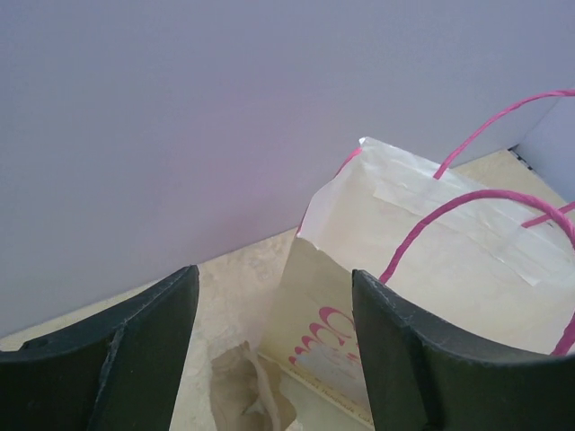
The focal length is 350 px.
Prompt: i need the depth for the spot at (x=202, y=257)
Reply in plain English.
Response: Looking through the camera, the spot at (x=202, y=257) is about 475mm away.

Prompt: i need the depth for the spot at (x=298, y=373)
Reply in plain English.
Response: Looking through the camera, the spot at (x=298, y=373) is about 398mm away.

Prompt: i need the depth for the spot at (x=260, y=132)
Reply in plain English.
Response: Looking through the camera, the spot at (x=260, y=132) is about 352mm away.

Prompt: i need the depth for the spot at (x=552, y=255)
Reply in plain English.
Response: Looking through the camera, the spot at (x=552, y=255) is about 259mm away.

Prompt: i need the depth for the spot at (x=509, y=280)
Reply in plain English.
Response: Looking through the camera, the spot at (x=509, y=280) is about 295mm away.

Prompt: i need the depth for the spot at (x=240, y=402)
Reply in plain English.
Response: Looking through the camera, the spot at (x=240, y=402) is about 382mm away.

